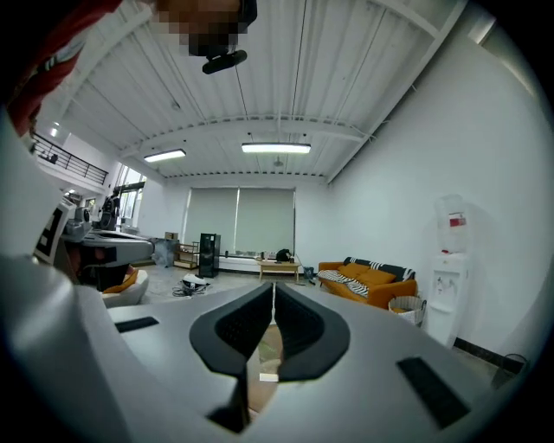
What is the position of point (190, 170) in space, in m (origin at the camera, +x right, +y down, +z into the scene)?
(-2.668, -1.556, 3.514)

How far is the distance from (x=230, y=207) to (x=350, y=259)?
344.9 centimetres

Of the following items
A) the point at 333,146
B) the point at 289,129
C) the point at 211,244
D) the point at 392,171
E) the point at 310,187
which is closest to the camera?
the point at 392,171

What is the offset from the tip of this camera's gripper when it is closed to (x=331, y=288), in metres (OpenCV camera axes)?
(0.883, 1.038, 1.765)

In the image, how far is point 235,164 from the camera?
10.931 ft

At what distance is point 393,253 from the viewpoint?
1407 millimetres

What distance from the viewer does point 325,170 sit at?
3.391 metres

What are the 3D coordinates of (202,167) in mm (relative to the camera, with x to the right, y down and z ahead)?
(-2148, -1561, 3381)

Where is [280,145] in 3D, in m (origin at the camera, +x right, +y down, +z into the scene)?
(0.059, -1.239, 1.987)

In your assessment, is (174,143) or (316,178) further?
(316,178)

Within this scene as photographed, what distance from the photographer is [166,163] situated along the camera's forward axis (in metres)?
3.009

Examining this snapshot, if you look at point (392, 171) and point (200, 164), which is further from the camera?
point (200, 164)

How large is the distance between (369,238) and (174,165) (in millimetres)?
5168

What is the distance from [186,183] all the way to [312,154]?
402.5 cm

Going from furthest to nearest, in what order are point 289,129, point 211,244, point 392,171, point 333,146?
point 211,244 > point 333,146 > point 289,129 > point 392,171

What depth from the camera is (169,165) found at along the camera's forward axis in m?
3.100

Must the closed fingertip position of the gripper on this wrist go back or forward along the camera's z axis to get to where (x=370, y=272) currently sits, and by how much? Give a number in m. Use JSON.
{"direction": "forward", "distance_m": 1.507}

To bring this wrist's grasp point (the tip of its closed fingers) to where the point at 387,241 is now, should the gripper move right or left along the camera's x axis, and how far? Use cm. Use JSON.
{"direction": "right", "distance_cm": 161.3}

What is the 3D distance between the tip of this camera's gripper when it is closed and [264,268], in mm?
2875

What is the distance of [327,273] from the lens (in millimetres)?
2286

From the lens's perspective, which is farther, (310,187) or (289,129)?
(310,187)

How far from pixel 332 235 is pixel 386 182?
2.140m

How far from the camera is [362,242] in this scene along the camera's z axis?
215.8 centimetres

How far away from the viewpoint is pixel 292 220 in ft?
12.293

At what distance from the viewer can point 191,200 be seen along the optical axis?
3853 millimetres

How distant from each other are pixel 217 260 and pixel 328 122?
3.914 m

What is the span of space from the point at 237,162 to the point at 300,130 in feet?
6.403
